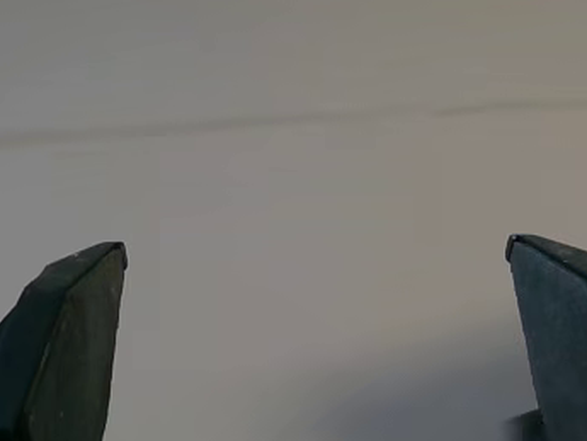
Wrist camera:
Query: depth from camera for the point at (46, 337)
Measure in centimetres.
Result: 8.6
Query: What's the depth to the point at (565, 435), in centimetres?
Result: 10.0
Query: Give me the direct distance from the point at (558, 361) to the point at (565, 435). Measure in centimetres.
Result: 1.1
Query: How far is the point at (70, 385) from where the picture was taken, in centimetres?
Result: 9.1
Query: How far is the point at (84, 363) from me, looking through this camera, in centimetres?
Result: 9.7
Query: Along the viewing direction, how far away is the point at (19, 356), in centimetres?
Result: 8.3
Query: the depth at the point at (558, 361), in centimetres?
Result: 10.4
